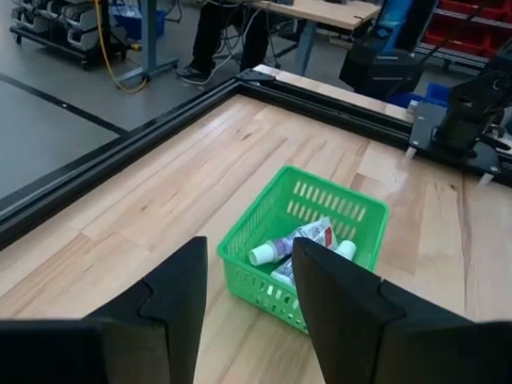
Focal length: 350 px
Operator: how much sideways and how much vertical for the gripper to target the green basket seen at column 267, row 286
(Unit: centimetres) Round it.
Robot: 2 cm right, 10 cm down.
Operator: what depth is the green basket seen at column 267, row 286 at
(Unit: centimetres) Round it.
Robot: 26 cm.
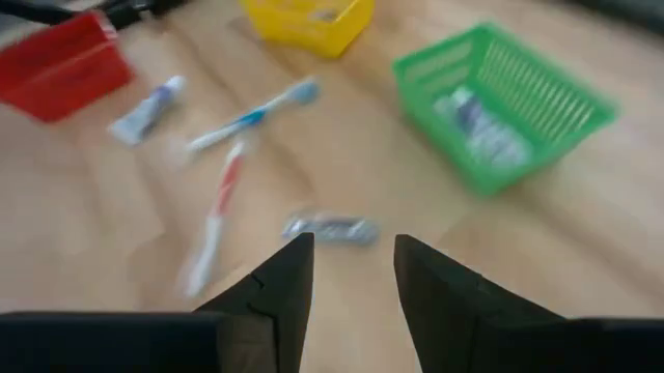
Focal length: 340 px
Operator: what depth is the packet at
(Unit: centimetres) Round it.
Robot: 30 cm.
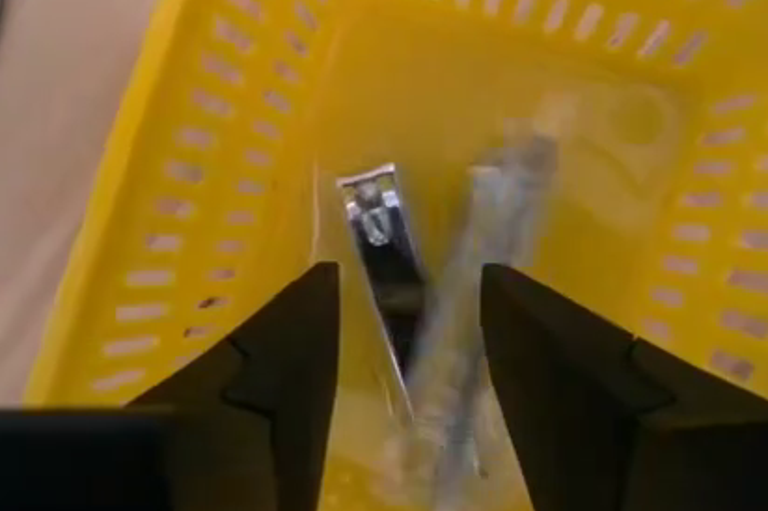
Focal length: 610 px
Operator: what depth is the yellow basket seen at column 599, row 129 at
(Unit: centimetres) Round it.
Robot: 14 cm.
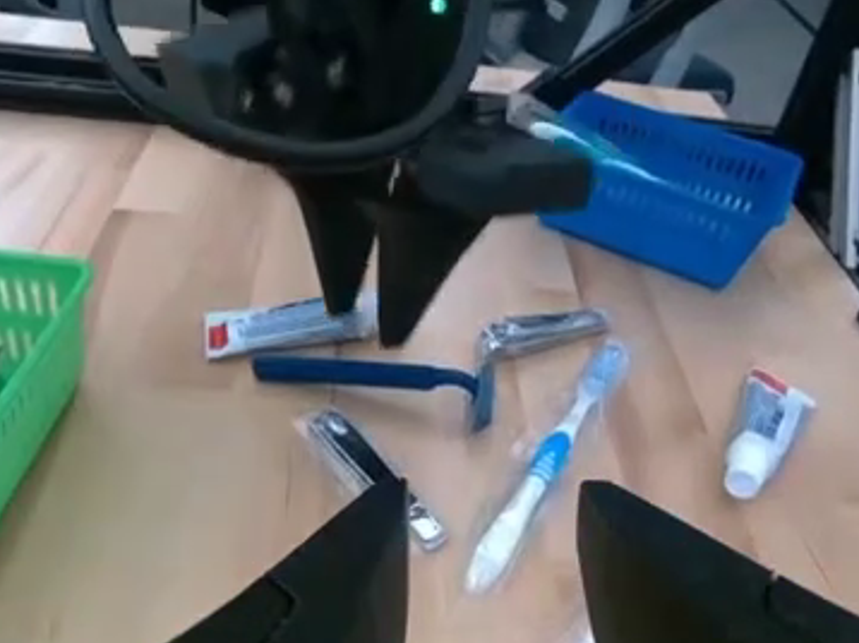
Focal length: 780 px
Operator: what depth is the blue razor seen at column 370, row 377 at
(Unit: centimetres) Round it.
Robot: 36 cm.
